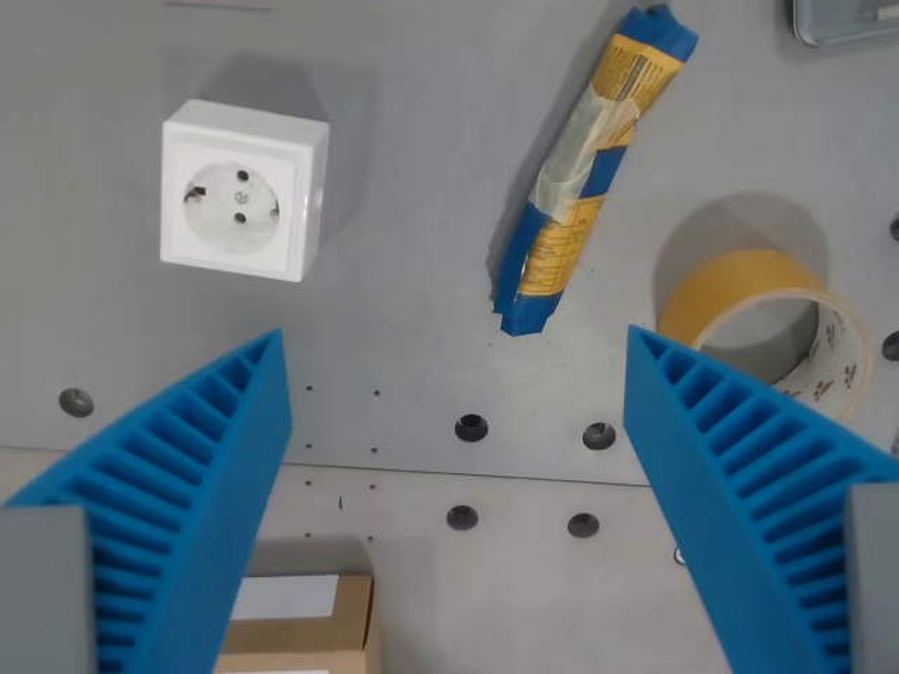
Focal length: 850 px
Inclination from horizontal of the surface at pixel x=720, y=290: 88°
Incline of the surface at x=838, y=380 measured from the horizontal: 79°
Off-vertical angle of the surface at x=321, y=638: 1°
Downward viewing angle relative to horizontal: 64°
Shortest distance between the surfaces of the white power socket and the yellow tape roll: 174 millimetres
